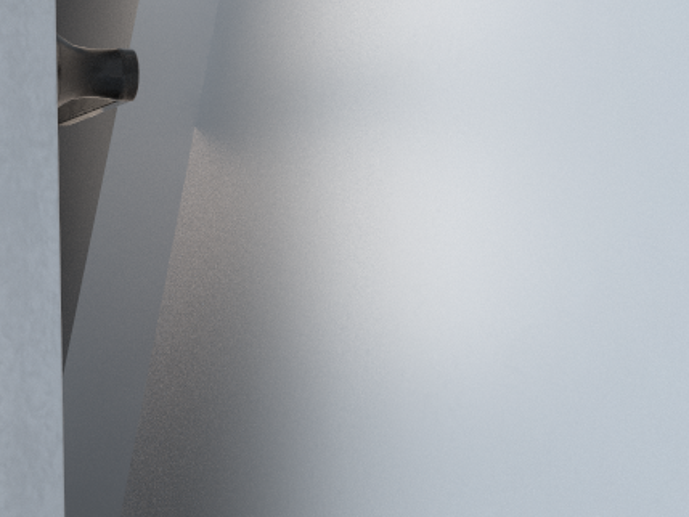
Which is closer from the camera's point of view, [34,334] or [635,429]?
[635,429]

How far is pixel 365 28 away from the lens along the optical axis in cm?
70

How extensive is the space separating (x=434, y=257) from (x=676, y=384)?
187mm

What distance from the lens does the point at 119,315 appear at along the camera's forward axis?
1022 mm

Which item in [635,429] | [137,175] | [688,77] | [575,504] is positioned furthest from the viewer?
[137,175]

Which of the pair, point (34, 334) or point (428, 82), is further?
point (34, 334)

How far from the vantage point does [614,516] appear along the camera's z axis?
1.66 feet

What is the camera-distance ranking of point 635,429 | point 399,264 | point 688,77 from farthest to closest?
point 399,264
point 635,429
point 688,77

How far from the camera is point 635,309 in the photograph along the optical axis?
49 cm

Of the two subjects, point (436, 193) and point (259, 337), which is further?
point (259, 337)

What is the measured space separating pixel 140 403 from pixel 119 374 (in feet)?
0.13

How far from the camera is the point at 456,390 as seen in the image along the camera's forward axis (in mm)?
620

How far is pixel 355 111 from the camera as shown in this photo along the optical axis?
0.72 metres

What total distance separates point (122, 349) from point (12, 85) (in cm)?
39

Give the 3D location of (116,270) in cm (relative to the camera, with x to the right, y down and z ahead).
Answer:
(-15, 1, 100)

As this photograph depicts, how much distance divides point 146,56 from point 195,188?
0.32ft

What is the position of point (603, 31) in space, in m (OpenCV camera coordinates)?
(0.09, -0.08, 0.51)

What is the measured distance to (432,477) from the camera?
0.64 metres

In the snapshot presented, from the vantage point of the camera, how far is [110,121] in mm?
934

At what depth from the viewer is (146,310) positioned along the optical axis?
103 cm

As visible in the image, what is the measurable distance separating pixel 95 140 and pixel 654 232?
552mm

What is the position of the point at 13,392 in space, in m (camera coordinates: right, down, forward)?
(-0.15, 0.06, 0.68)

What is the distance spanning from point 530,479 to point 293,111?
1.00 feet
